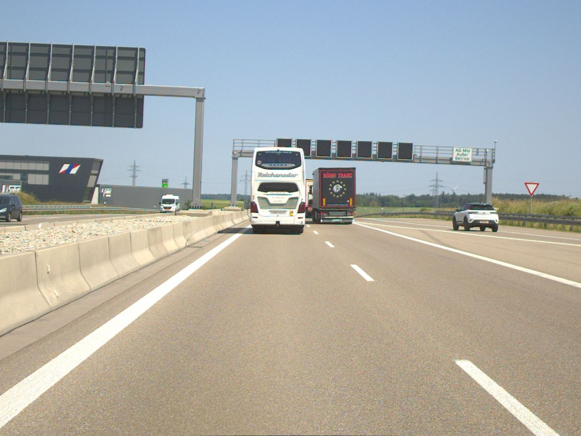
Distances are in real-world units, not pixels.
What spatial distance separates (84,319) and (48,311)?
1.68 feet

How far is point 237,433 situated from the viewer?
27.2 feet

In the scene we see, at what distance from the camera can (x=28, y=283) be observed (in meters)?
15.3

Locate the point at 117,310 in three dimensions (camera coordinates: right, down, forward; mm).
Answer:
(-2420, 1280, 17421)

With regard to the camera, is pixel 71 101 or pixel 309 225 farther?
pixel 71 101

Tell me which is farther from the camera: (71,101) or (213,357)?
(71,101)

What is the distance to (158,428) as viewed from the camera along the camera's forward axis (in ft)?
27.8

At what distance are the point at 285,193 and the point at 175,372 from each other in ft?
147

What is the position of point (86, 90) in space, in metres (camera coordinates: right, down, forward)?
(-10.65, -6.61, 64.75)

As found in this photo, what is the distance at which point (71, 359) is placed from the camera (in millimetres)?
11915

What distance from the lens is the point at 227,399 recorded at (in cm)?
976

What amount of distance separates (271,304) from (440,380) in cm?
811

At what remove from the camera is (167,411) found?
359 inches

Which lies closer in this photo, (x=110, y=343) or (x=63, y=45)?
(x=110, y=343)

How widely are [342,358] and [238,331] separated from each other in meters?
2.79

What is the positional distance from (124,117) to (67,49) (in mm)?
4673

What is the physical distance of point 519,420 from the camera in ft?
29.3

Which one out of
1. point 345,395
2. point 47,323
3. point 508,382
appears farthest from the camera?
point 47,323

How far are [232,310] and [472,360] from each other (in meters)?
6.00

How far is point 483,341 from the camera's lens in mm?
14047

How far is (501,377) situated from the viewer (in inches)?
439

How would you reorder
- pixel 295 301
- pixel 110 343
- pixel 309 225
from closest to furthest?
pixel 110 343, pixel 295 301, pixel 309 225

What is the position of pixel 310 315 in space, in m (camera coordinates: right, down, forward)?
(0.27, 1.33, 17.05)
